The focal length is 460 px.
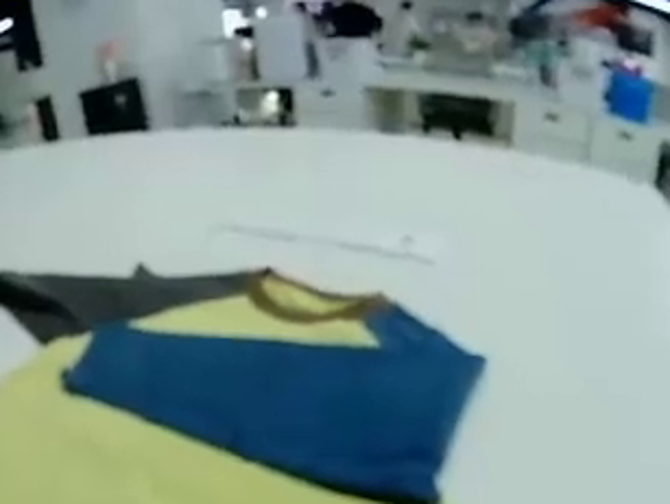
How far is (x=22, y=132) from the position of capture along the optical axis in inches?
188.87

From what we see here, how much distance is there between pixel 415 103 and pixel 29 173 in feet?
8.882

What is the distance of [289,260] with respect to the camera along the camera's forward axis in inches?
20.11

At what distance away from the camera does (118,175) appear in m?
0.891

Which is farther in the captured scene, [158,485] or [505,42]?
[505,42]

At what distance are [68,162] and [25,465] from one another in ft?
3.524

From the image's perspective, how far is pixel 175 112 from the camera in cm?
280.2

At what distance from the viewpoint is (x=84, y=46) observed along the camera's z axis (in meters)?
2.498

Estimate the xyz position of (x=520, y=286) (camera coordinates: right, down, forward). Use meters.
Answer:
(0.200, 0.029, 0.464)

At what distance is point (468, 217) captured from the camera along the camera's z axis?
2.068 ft

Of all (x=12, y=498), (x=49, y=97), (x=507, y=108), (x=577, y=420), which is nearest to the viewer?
(x=12, y=498)

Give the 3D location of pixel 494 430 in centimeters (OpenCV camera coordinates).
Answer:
(11.6, 11.6, 28.9)

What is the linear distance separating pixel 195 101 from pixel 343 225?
257.3 cm

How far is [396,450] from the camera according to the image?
0.872 ft

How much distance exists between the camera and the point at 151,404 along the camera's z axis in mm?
298

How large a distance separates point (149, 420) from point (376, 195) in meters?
0.501

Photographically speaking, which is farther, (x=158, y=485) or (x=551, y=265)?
(x=551, y=265)

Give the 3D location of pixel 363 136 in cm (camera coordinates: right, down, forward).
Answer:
(7.7, -27.7, 108.7)

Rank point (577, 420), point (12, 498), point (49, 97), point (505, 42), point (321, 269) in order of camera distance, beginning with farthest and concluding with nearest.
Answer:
point (505, 42) > point (49, 97) > point (321, 269) > point (577, 420) > point (12, 498)

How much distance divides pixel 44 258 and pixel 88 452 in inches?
15.31

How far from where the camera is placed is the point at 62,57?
2.556 m

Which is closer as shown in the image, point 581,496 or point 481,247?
point 581,496

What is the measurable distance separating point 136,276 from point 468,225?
42.2 cm
